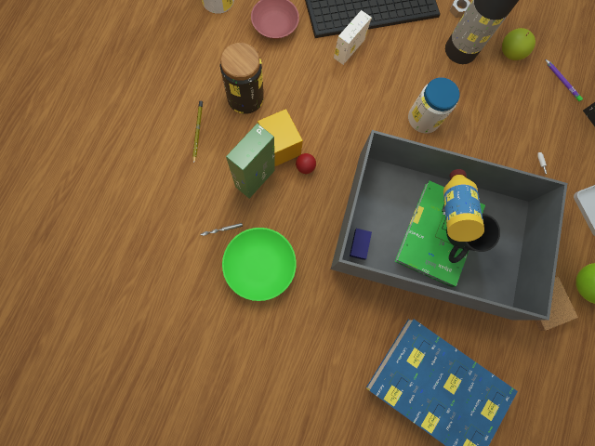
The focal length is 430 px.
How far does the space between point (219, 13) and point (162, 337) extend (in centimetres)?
72.4

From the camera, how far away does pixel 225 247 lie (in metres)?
0.869

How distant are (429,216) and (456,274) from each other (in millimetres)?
127

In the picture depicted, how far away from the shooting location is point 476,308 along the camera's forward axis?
0.839 meters

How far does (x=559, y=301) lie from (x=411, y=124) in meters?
0.470

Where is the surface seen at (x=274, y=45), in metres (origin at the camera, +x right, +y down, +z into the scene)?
(-0.052, -0.406, 0.977)

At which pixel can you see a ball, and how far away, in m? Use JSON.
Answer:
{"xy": [306, 163], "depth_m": 0.873}

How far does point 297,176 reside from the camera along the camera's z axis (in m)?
0.910

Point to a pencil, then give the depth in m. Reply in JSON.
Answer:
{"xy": [197, 130], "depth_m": 0.914}

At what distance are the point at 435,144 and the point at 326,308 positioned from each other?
43.1cm

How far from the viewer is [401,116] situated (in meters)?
0.952

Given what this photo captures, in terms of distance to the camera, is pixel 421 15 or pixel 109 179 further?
pixel 421 15

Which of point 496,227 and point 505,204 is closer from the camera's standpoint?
point 496,227

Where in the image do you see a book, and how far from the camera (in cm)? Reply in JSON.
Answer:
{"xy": [430, 240], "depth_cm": 86.6}

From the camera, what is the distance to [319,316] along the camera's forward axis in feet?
2.781

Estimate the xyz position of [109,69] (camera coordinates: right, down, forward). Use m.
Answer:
(-0.415, -0.339, 0.945)

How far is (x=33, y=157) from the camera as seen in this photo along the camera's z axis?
0.893 meters

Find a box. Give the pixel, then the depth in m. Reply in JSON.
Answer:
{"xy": [252, 160], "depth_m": 0.730}

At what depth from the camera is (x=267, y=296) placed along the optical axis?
32.57 inches

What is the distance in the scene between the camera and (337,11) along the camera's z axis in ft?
3.242

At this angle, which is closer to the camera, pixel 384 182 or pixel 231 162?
pixel 231 162
